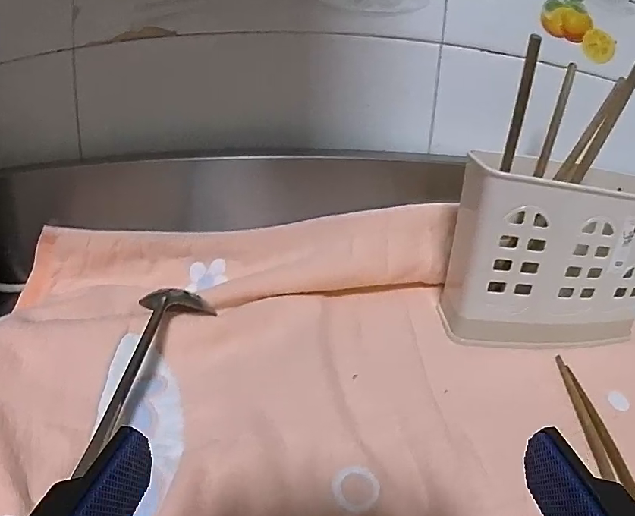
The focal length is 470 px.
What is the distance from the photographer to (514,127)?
0.269 metres

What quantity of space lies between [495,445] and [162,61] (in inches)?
15.50

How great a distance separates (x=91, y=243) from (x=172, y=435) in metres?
0.214

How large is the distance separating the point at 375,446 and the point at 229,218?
23.9 cm

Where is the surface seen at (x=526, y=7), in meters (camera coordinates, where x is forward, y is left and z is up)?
(0.367, -0.194, 0.244)

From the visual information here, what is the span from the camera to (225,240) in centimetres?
41.3

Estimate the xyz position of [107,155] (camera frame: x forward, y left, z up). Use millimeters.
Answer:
(396, 194, 97)

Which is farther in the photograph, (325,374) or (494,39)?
(494,39)

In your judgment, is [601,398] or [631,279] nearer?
[601,398]

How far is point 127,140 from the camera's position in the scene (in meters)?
0.395

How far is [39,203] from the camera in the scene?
0.381 metres

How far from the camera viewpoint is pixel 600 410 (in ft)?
0.936

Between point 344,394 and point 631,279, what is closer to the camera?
point 344,394

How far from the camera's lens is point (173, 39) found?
0.359 m

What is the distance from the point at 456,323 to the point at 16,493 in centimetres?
33.2

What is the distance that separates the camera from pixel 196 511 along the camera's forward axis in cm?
21.2

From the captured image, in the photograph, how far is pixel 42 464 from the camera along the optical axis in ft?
0.710
